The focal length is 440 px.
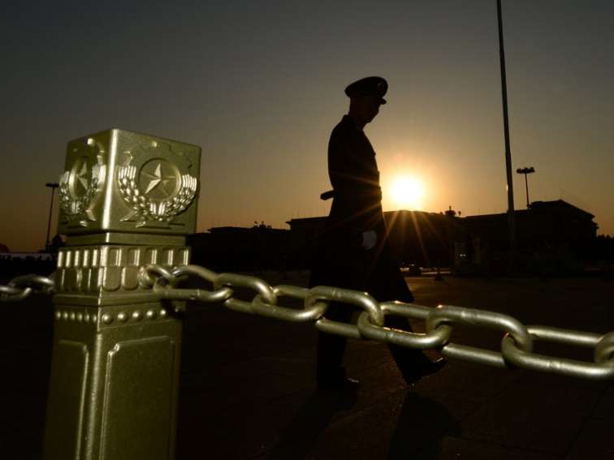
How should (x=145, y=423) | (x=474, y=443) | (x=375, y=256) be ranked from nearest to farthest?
(x=145, y=423)
(x=474, y=443)
(x=375, y=256)

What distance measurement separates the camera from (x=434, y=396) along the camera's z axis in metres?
2.46

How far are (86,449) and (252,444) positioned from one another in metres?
0.96

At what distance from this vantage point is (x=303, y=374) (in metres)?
3.02

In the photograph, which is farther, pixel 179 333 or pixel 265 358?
pixel 265 358

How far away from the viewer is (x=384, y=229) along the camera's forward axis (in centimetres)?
264

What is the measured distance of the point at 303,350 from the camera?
12.9 feet

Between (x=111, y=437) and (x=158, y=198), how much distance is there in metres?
0.56

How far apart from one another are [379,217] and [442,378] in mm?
1144

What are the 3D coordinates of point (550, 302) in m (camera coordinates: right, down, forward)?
(4.64, 1.38, 8.36)

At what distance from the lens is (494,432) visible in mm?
1930

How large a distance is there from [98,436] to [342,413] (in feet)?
4.66

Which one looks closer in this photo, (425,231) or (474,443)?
(474,443)

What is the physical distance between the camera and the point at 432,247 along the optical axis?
56094mm

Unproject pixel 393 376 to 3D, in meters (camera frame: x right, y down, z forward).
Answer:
(0.57, 0.97, 2.90)

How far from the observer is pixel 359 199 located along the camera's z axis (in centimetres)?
259

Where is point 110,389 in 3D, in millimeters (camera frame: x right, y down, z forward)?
(-445, 360, 993)

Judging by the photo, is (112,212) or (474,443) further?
(474,443)

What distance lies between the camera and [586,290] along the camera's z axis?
1193cm

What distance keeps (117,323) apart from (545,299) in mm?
9553

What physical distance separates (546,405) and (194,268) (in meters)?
2.12

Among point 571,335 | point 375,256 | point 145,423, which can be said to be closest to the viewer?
point 571,335

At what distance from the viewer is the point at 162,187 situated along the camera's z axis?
3.67ft
